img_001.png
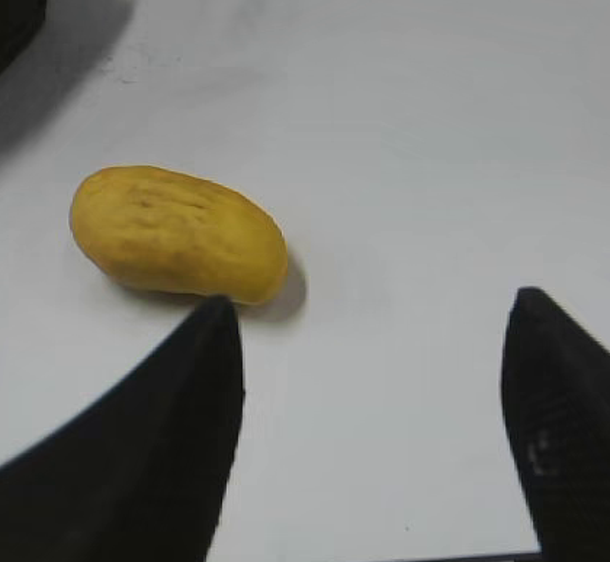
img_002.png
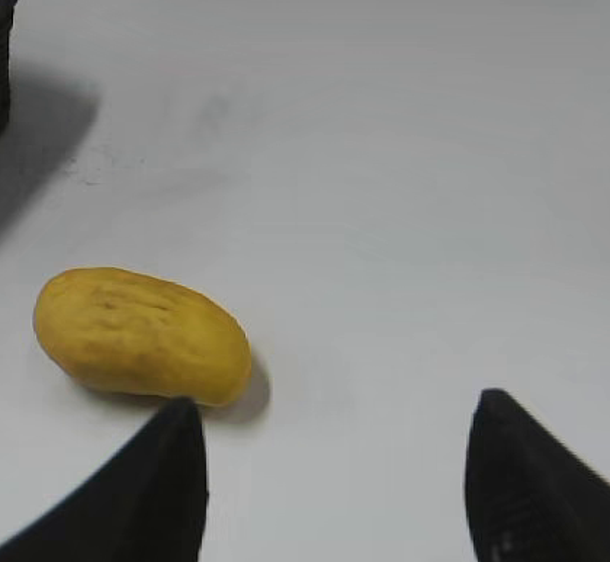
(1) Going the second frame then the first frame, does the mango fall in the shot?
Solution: no
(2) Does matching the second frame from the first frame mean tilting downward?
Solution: no
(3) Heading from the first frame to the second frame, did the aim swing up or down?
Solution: up
